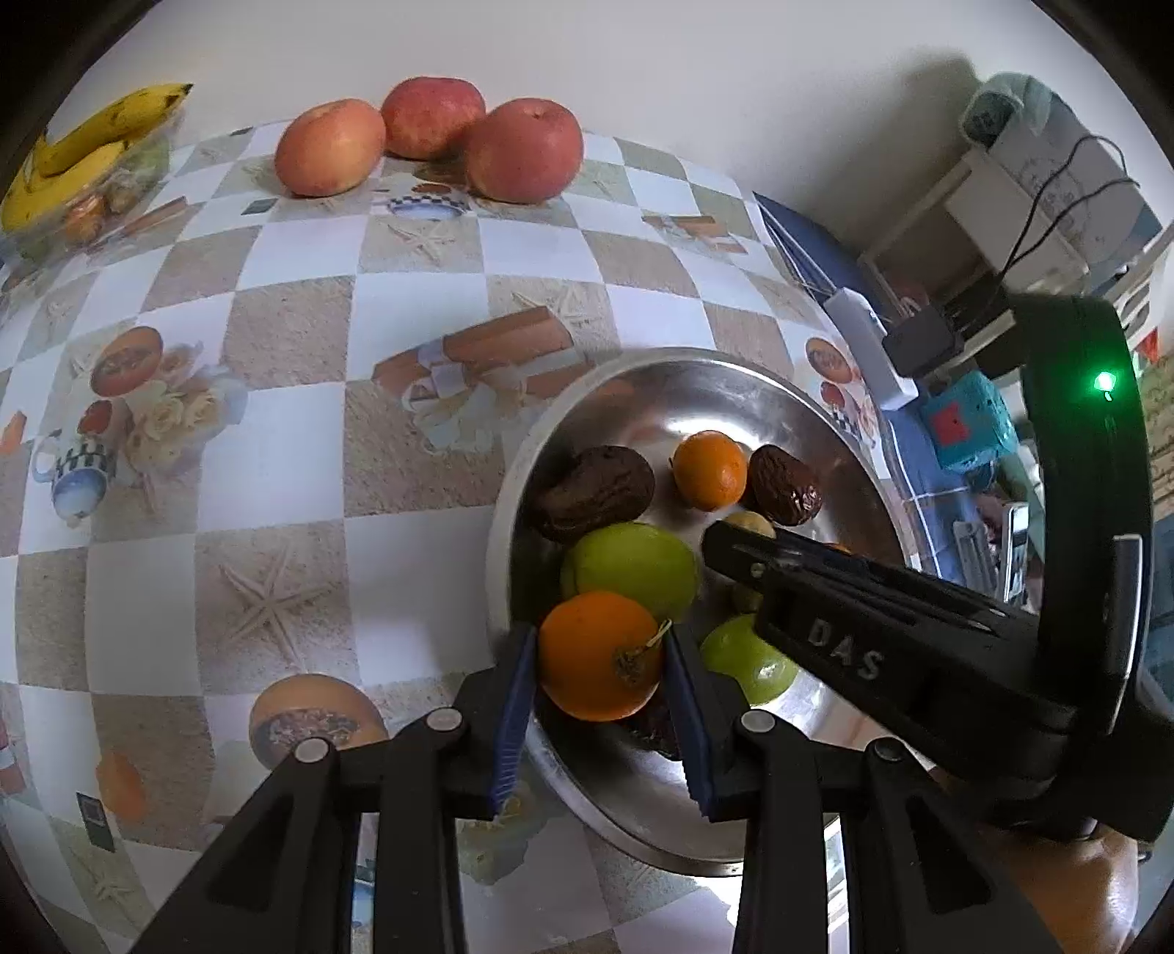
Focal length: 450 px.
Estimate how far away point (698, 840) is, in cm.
13.3
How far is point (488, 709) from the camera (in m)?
0.080
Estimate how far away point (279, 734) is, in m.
0.114
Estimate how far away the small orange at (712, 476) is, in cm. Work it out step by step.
Real span ~ 3.3 cm
Edges: (698, 433), (722, 506)
Apparent span = sqrt((722 - 698)**2 + (506 - 433)**2) = 77 px
Depth = focal length * real span / apparent span = 450 * 3.3 / 77 = 19.3 cm
